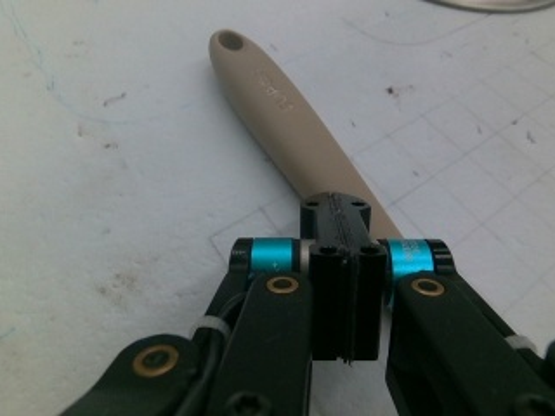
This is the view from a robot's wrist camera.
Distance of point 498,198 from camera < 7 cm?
no
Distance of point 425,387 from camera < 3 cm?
no
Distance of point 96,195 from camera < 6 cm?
no
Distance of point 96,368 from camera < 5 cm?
no
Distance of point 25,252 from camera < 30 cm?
yes
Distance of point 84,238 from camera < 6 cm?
no
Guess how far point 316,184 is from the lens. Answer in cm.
10.4 cm
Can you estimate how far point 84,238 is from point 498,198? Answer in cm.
14.2 cm
